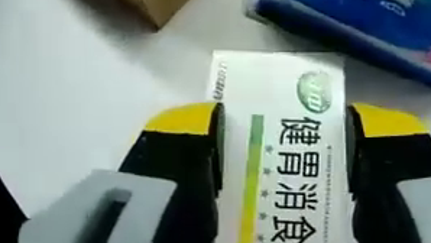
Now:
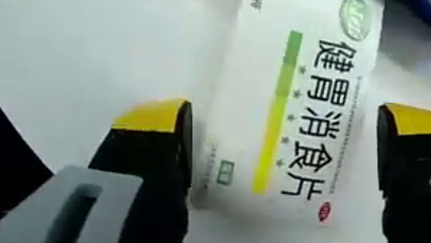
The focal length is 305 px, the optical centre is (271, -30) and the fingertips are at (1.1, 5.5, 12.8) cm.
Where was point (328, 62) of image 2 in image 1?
[293, 138]
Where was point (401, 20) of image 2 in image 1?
[388, 86]
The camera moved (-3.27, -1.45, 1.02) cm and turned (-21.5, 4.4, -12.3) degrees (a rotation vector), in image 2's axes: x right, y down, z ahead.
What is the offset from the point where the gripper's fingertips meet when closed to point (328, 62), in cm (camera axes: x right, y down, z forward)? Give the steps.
Same point in image 1: (293, 138)
Lens distortion: noticeable, but triangulation still works here
Without the rotation = (293, 138) rotated by (21.5, -4.4, 12.3) degrees = (248, 8)
Disparity in x = 248 - 328 = -80 px
Pixels from centre = 248 - 271 = -23 px
Depth = (focal length * move right - pixels from centre * move ahead) / disparity = (305 * (-3.27) - (-23) * 1.02) / (-80) = (-997.35 - (-23.46)) / (-80) = -973.89 / (-80) = 12.2 cm
Right of the camera ~ 2.4 cm
Down from the camera ~ 3.9 cm
Offset = (right, down, depth) - fingertips = (2.4, 3.9, 12.2) - (1.1, 5.5, 12.8) = (1.3, -1.6, -0.6) cm
Between the fingers? maybe
